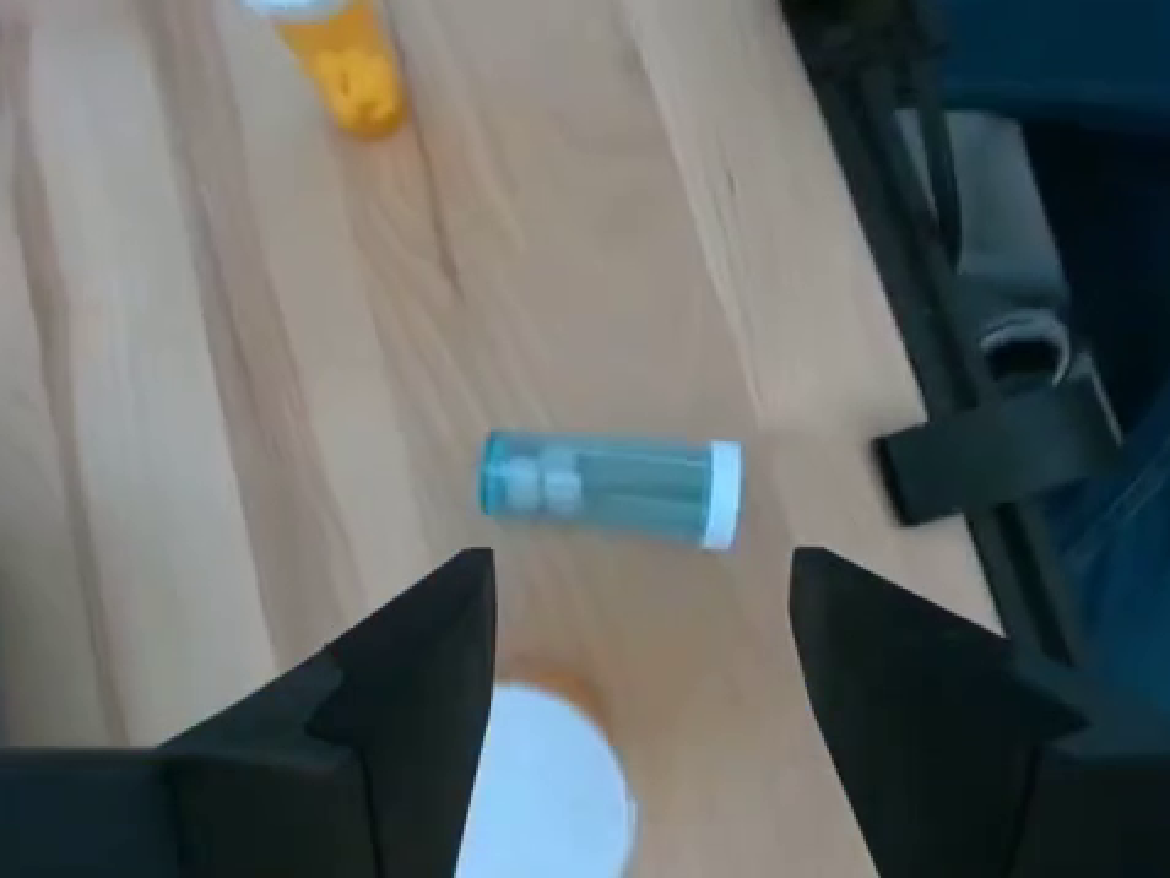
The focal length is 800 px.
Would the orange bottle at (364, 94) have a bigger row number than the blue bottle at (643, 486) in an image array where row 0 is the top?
No
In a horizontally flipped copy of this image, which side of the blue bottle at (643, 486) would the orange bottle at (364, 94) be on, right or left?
Right
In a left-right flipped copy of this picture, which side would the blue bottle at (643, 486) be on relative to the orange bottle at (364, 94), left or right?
Left
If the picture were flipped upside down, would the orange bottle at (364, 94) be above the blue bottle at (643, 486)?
No
